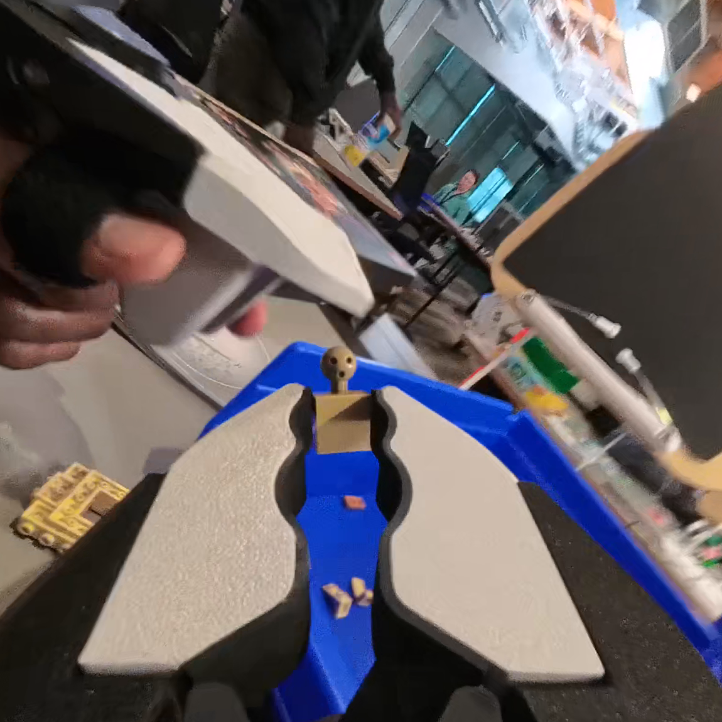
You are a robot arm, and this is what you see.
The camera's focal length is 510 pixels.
Give the depth of the open blue bin at pixel <550, 453> relative to the camera. Measure in cm. Answer: 40.7 cm.
please estimate depth for point <140, 298>
Measure in cm. Answer: 14.6 cm.
Which sits in front relative to the camera, point <578, 179> or point <176, 62>? Answer: Point <578, 179>.
What depth would a depth sensor at the camera report for point <714, 302> in cm? Answer: 50.9 cm.
Could you work out the distance between the open blue bin at pixel <550, 453> and point <714, 302> in cm? Answer: 24.8 cm.
